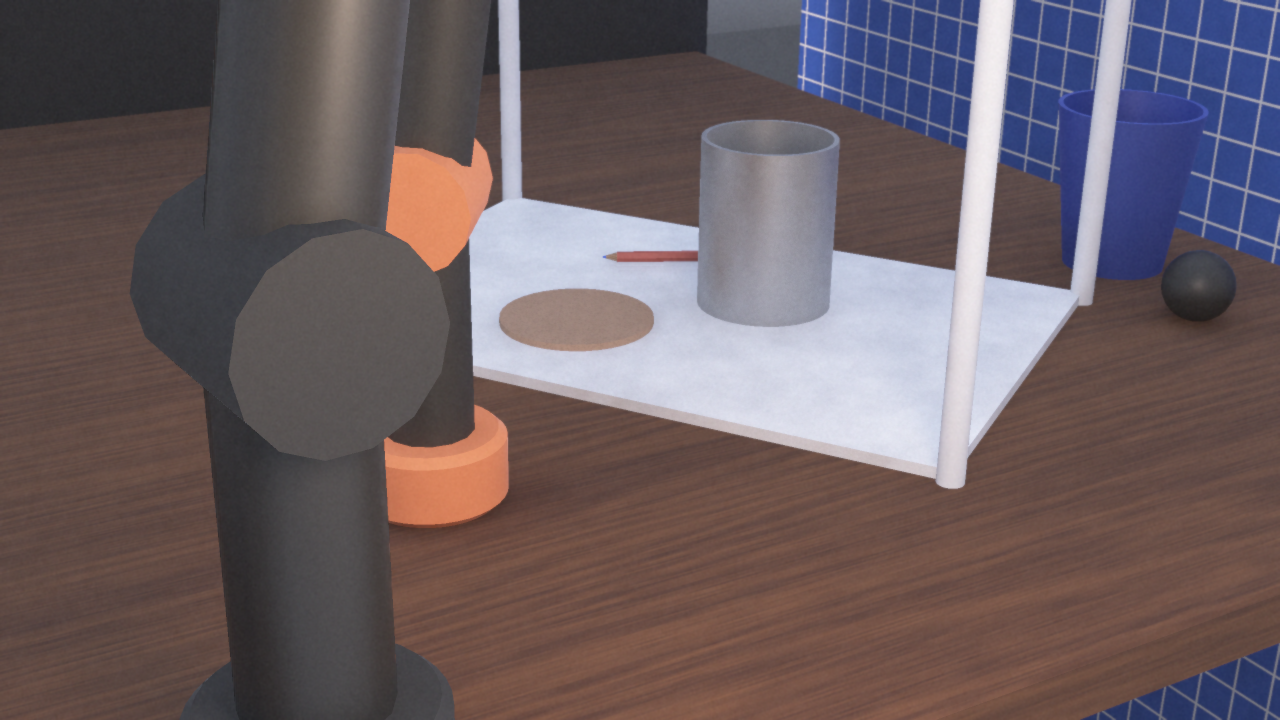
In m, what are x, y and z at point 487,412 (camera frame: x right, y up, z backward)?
(-0.072, -0.025, -0.764)

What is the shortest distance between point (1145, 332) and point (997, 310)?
8.7cm

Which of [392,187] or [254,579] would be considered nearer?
[254,579]

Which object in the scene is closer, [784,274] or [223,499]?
[223,499]

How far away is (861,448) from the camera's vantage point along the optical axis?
0.799 m

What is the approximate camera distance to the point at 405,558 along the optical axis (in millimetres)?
707

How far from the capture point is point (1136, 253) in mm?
1036

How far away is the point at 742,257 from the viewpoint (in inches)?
36.72

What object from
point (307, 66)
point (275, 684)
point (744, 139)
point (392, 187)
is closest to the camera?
point (307, 66)

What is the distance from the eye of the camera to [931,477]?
2.573 ft

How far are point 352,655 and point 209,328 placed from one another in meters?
0.124

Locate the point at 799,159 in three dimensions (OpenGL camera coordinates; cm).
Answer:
(8.9, 11.2, -90.9)

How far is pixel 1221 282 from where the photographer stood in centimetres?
95.4

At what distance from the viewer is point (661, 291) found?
3.273 feet

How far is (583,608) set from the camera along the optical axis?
671mm

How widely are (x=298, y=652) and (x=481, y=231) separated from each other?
61.6 centimetres

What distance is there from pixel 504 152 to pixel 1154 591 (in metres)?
0.613
